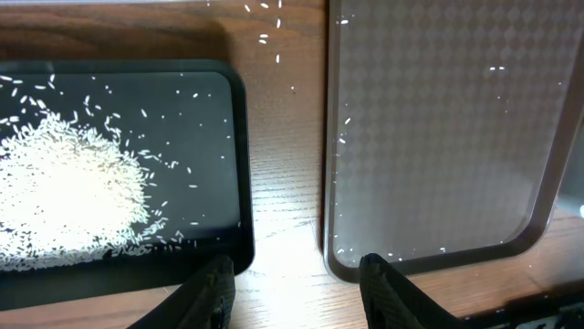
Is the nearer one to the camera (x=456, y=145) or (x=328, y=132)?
(x=328, y=132)

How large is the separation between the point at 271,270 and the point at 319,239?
0.063m

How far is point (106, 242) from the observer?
0.270 metres

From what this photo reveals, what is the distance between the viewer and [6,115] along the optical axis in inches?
8.75

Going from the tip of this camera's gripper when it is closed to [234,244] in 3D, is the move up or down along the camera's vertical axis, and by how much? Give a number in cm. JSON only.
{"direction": "down", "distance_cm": 4.5}

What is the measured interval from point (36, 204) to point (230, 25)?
22.0 centimetres

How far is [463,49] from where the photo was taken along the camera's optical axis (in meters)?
0.287

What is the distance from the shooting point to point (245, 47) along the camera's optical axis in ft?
0.809

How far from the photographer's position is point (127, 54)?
0.229m

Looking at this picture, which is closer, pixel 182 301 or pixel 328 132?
pixel 182 301

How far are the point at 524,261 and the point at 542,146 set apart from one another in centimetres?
17.1

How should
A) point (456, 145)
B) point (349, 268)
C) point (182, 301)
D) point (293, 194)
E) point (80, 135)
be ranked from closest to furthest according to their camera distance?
1. point (182, 301)
2. point (80, 135)
3. point (293, 194)
4. point (456, 145)
5. point (349, 268)

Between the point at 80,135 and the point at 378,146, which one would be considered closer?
the point at 80,135

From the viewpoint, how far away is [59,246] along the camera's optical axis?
0.858ft

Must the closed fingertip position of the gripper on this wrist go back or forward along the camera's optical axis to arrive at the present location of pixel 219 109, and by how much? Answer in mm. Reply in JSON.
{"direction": "forward", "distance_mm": 160}

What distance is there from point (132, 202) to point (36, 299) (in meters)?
0.104

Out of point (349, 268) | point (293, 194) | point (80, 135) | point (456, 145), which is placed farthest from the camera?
point (349, 268)

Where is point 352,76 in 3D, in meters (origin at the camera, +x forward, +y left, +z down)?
(0.272, -0.054, -0.081)

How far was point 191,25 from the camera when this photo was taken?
0.233m

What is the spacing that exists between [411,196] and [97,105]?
12.37 inches

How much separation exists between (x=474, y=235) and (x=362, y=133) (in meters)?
0.213

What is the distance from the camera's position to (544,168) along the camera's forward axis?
0.358 metres

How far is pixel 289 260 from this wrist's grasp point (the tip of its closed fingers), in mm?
240

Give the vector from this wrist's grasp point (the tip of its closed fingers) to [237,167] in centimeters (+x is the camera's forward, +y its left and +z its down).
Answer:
(18.0, 5.1, -3.1)

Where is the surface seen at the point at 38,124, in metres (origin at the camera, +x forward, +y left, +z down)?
(0.229, 0.199, -0.031)

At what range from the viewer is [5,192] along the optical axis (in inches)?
9.42

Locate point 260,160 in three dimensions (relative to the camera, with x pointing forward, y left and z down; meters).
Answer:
(0.281, 0.032, -0.004)
